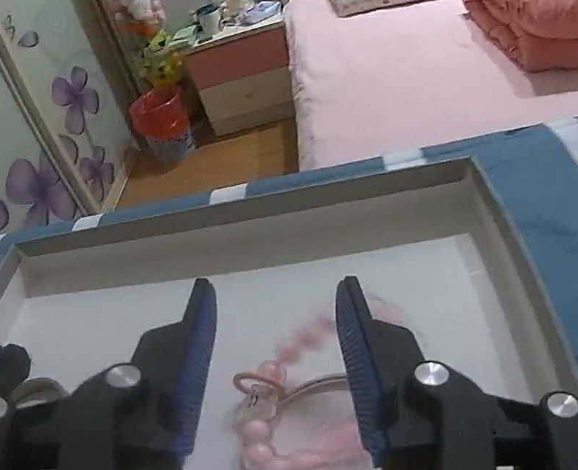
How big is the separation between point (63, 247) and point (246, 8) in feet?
5.972

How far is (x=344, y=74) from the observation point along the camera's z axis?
3.794ft

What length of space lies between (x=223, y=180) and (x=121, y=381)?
1.716 meters

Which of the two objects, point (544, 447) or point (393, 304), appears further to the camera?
point (393, 304)

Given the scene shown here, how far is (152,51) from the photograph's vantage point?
1860mm

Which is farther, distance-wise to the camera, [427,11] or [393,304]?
[427,11]

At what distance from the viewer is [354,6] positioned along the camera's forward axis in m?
1.498

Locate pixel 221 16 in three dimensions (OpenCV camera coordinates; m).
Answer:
(-0.298, -0.966, 1.808)

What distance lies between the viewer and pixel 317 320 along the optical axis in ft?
0.741

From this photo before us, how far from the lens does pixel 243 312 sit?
0.797ft

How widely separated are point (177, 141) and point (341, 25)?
885 millimetres

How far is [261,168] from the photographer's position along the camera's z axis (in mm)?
1746

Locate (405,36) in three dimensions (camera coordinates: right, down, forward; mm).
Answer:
(368, -610, 1265)

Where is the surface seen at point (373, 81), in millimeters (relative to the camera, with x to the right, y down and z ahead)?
(218, -388, 1088)

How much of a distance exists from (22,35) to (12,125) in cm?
36.1

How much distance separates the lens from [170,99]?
1.943 meters

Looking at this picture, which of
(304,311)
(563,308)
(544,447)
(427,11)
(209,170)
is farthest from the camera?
(209,170)

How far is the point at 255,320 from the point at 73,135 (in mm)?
1650

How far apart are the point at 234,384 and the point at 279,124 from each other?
1.851m

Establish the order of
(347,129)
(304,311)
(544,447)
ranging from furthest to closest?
1. (347,129)
2. (304,311)
3. (544,447)

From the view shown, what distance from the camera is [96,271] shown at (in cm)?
29.1

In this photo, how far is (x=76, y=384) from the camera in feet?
0.750

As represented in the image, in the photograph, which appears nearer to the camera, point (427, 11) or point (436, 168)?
point (436, 168)
